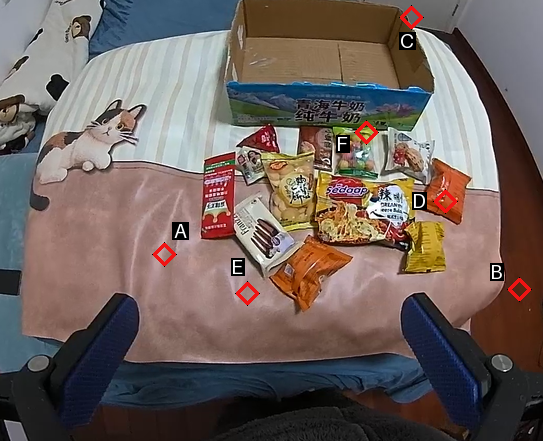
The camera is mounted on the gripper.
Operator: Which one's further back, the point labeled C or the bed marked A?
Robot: point labeled C
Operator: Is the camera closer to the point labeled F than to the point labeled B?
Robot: Yes.
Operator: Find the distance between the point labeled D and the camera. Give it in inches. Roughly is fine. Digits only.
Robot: 19
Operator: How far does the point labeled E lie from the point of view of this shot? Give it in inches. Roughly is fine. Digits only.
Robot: 18
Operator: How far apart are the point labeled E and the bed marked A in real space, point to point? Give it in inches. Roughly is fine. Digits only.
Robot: 6
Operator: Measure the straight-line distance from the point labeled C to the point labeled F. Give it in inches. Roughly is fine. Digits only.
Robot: 79
